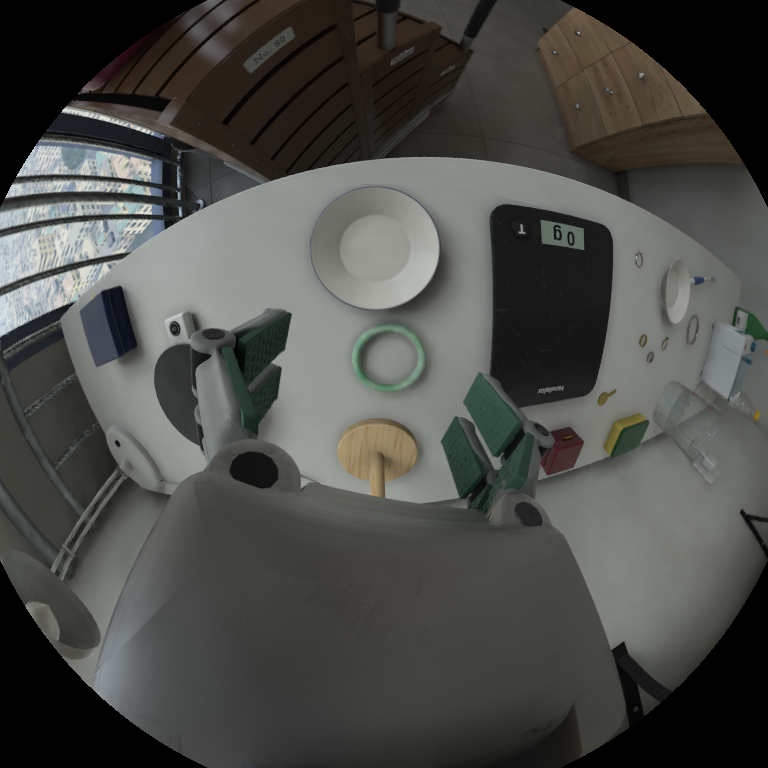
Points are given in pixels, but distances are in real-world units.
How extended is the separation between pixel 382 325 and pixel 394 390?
0.069 m

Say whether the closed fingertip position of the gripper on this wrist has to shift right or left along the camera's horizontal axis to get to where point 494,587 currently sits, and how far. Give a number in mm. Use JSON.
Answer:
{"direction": "right", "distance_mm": 21}

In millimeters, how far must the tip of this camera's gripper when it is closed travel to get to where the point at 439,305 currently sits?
143

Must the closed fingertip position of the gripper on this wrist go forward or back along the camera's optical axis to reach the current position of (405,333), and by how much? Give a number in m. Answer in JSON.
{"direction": "forward", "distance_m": 0.107}

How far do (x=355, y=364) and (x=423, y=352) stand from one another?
6.8cm

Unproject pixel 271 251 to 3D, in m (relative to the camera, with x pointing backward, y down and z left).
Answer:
(-0.204, -0.126, 0.107)

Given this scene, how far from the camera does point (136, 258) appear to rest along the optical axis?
183 mm

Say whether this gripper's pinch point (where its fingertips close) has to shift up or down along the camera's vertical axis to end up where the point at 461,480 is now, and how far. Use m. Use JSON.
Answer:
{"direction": "down", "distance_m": 0.045}

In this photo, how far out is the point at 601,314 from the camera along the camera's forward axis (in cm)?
21.5

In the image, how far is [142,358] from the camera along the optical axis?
0.245 metres

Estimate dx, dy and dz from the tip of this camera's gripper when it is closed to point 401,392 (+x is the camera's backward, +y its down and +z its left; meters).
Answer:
(-0.148, 0.006, -0.024)

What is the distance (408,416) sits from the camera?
29.2cm

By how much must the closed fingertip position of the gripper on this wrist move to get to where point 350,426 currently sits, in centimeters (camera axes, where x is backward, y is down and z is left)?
(-16.6, 4.7, 3.5)

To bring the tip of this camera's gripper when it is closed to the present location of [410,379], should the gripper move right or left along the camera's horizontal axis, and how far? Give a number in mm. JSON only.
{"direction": "right", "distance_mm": 32}

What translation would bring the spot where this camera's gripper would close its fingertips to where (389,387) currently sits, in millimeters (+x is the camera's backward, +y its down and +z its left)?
(-135, 1, -10)

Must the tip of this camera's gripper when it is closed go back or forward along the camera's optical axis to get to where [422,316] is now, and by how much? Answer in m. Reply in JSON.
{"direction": "forward", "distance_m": 0.110}

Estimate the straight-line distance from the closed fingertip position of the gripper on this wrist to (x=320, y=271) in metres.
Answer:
0.128

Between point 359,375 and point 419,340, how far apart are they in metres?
0.069

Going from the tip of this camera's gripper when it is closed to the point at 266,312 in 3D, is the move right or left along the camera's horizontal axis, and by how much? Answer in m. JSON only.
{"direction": "left", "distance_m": 0.048}

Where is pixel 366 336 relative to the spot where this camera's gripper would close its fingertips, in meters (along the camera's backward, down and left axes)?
(-0.108, -0.048, 0.012)
